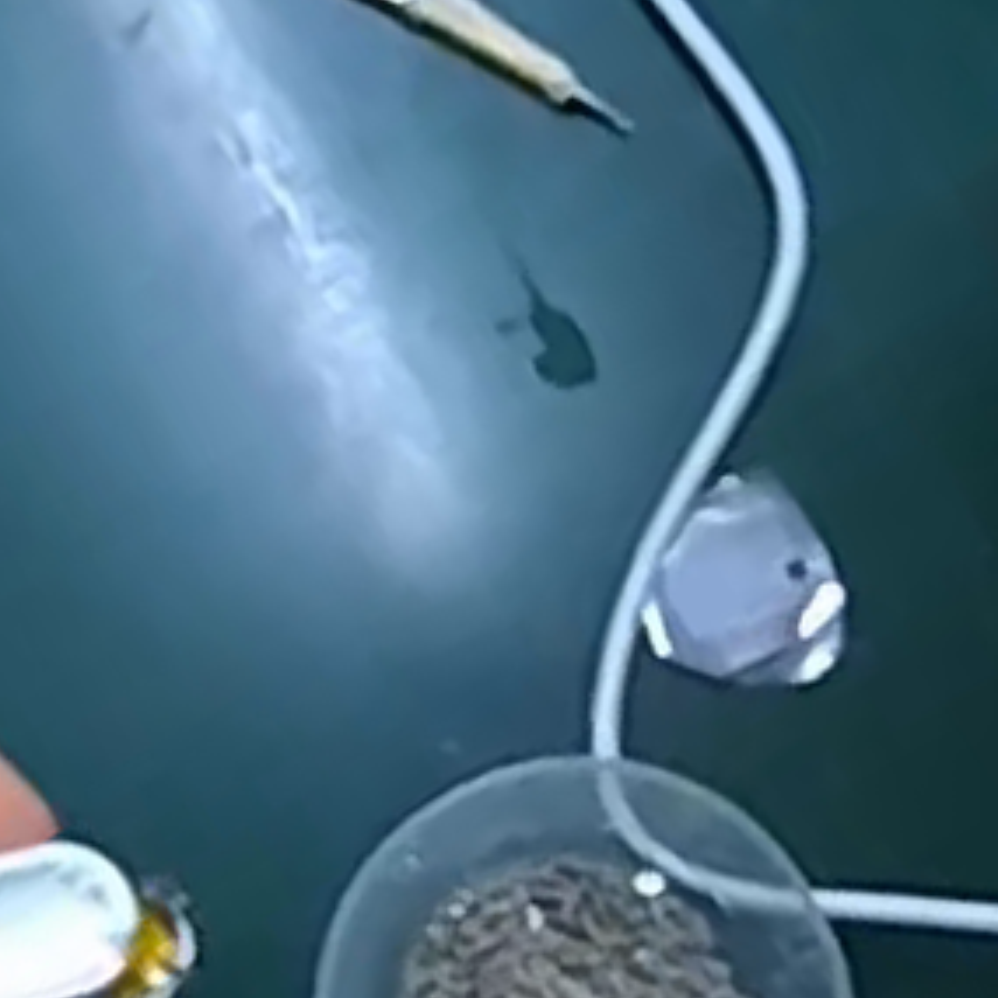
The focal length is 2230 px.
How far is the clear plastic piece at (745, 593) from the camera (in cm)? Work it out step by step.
Edges: (747, 474), (747, 688)
Actual size ≈ 3.2 cm
Size in the image = 688 − 474 = 214 px
Depth = focal length × actual size ÷ size in the image = 2230 × 3.2 ÷ 214 = 33.3 cm
